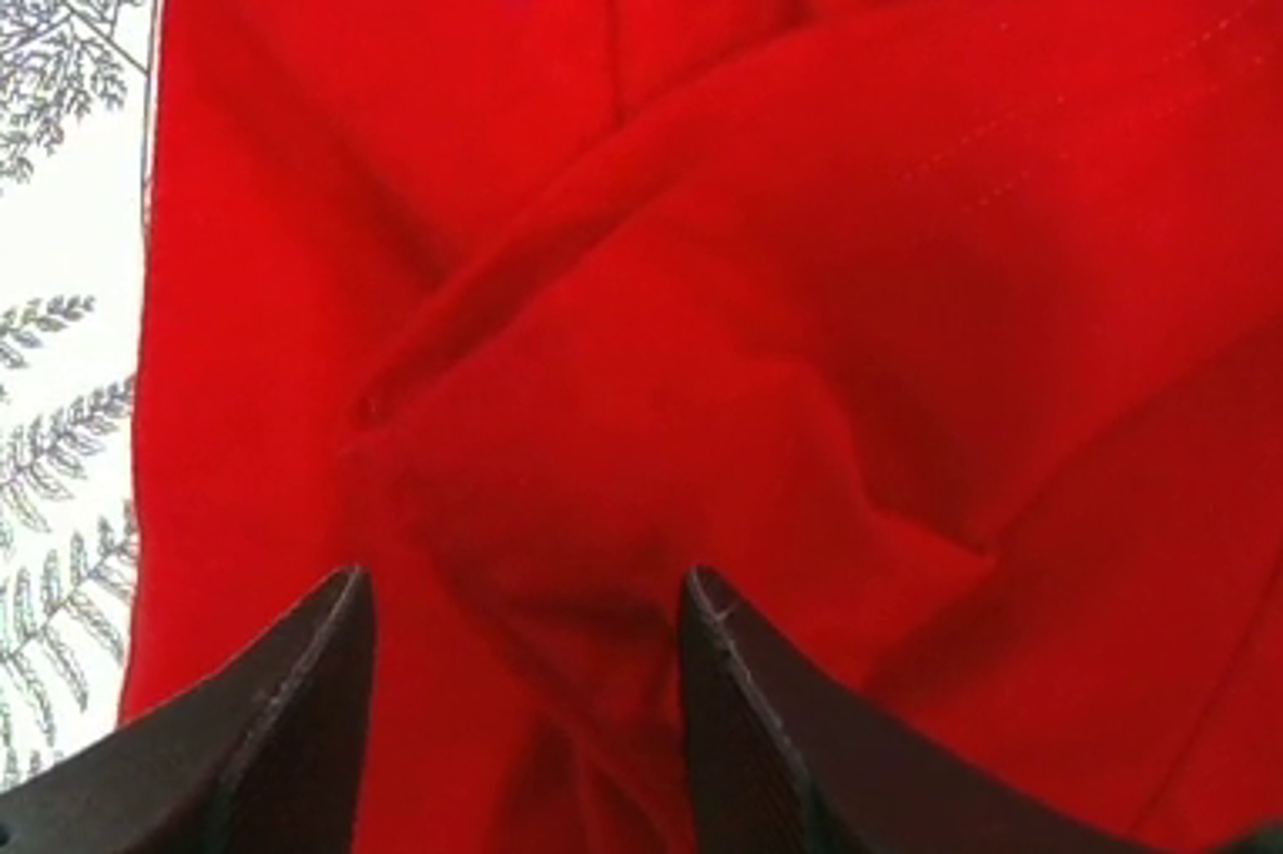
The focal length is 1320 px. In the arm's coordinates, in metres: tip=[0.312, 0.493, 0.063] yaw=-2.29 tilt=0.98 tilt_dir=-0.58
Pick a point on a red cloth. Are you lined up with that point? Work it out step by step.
Red cloth: pixel (916, 118)
Going straight down, the gripper lands at: (528, 594)
Error right in the picture ≈ 0.045 m
Error up in the picture ≈ 0.055 m
Picture right, in the arm's axes = (cos(yaw), sin(yaw)) = (cos(-2.29), sin(-2.29)) = (-0.659, -0.752)
Picture up, in the arm's axes = (-sin(yaw), cos(yaw)) = (0.752, -0.659)
Move = error right × picture right + error up × picture up = 0.045 × (-0.659, -0.752) + 0.055 × (0.752, -0.659) = (0.012, -0.070) m
Target = tip + move = (0.312, 0.493) + (0.012, -0.070) = (0.324, 0.423) m
Length of the move = √(0.012² + (-0.070)²) = 0.071 m
Lined up (within 0.02 m)? 0.071 ≥ 0.02, so no
